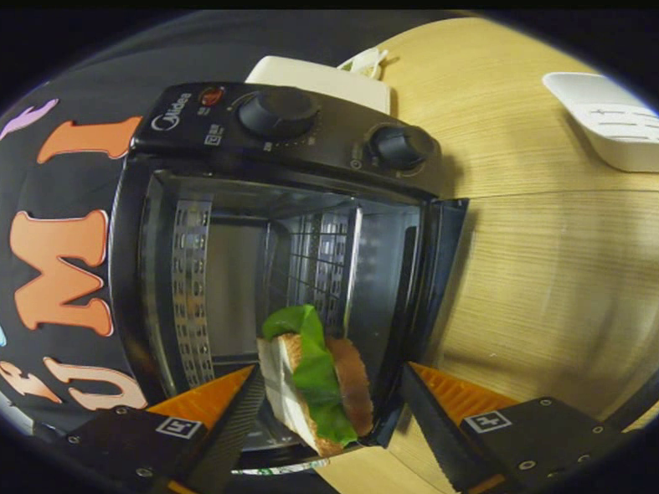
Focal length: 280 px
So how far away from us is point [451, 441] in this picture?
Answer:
Approx. 7.0cm
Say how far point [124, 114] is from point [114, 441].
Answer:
Approx. 52.6cm
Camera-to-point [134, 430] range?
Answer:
Approx. 5.7cm
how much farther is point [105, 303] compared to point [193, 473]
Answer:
Approx. 33.2cm
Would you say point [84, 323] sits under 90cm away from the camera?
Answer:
Yes
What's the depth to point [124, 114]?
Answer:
Approx. 33.2cm
